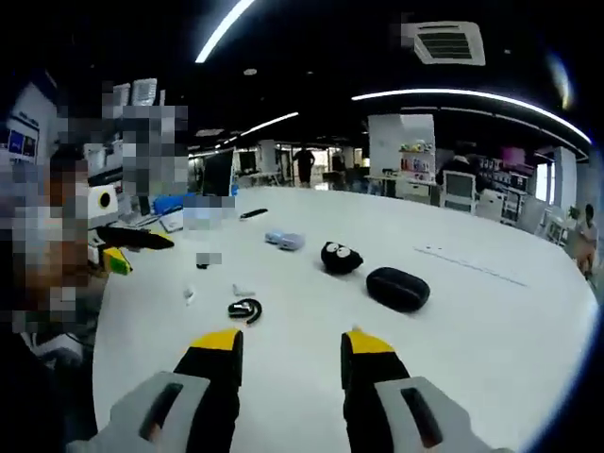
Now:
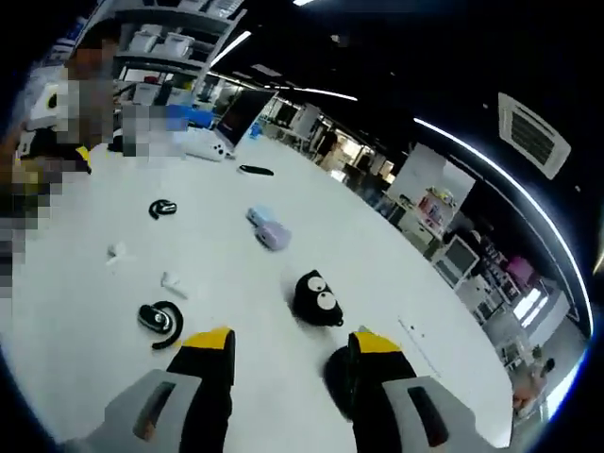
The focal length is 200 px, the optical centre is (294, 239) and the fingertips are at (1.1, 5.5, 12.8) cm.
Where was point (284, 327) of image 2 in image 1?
[325, 282]
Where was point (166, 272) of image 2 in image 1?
[234, 284]
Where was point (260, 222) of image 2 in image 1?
[278, 239]
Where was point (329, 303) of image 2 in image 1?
[346, 252]
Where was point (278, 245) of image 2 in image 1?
[298, 245]
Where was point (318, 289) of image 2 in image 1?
[335, 249]
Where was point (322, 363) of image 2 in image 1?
[364, 288]
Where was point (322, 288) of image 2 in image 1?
[337, 247]
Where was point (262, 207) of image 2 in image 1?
[274, 229]
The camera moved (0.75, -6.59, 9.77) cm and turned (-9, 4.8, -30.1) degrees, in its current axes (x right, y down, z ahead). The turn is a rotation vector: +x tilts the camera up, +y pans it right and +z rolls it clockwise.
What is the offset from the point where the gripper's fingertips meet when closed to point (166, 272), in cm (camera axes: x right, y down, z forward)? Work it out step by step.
In image 1: (234, 284)
Lens distortion: too large to triangulate
Depth ≈ 17.0 cm
Right of the camera ≈ -12.9 cm
Down from the camera ≈ 3.4 cm
From the fingertips = (right, down, depth) - fingertips = (-12.9, 3.4, 17.0) - (1.1, 5.5, 12.8) = (-14.0, -2.1, 4.2) cm
Would closing now pinch that exact spot? no
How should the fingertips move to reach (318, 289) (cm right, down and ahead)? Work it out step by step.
In image 1: (335, 249)
Lens distortion: small
With the camera's turn undone = (335, 249) rotated by (9, -4.8, 30.1) degrees = (316, 234)
Disparity in y = 234 - 289 = -55 px
Pixels from centre = 234 - 239 = -5 px
Depth = (focal length · move down - pixels from centre · move ahead) / disparity = (200 · (-6.59) - (-5) · 9.77) / (-55) = (-1318 - (-48.85)) / (-55) = -1269.15 / (-55) = 23.1 cm
Right of the camera ≈ 2.8 cm
Down from the camera ≈ 6.0 cm
From the fingertips = (right, down, depth) - fingertips = (2.8, 6.0, 23.1) - (1.1, 5.5, 12.8) = (1.7, 0.5, 10.3) cm
Would closing now pinch that exact spot? no
